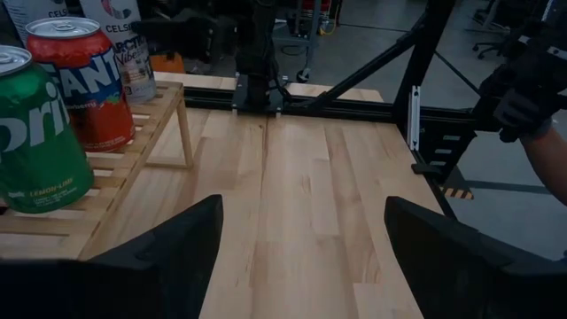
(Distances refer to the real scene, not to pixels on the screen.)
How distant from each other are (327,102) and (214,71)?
7.431 ft

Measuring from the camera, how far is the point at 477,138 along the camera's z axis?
8.044 ft

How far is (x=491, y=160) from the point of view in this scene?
87.11 inches

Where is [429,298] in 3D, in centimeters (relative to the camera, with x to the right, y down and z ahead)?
(4.2, 4.0, 8.3)

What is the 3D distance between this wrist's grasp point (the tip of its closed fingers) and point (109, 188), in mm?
243

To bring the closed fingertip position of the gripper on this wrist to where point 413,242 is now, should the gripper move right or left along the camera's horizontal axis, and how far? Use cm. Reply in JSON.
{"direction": "right", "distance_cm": 3.0}

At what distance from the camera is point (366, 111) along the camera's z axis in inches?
29.73

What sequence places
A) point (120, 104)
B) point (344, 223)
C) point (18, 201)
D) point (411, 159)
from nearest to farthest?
point (18, 201) → point (120, 104) → point (344, 223) → point (411, 159)

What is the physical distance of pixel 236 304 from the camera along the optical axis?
14.39 inches

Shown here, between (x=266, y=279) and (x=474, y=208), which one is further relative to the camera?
(x=474, y=208)

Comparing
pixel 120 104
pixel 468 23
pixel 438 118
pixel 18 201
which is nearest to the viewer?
pixel 18 201

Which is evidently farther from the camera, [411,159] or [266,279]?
[411,159]

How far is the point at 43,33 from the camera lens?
0.773ft

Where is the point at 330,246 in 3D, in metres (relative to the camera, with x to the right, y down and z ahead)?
(0.069, 0.131, 0.446)

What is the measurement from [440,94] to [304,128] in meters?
2.893

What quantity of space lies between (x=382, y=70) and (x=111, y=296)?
3496 mm

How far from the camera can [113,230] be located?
0.430 m

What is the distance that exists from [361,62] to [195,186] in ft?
11.055

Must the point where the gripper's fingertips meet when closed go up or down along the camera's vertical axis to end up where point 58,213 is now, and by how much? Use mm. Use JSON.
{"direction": "down", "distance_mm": 25}

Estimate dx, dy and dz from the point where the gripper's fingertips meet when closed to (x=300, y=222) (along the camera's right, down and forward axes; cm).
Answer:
(1.5, 8.1, 36.6)

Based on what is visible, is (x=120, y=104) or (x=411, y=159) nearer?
(x=120, y=104)

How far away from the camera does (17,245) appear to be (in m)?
0.221

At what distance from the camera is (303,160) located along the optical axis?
1.964 ft

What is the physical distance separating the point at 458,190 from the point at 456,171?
0.703ft

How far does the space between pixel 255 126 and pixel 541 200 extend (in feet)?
7.242

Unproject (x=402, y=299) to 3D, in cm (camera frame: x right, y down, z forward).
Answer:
(16.1, 18.9, 39.1)

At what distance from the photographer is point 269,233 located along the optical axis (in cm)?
45.4
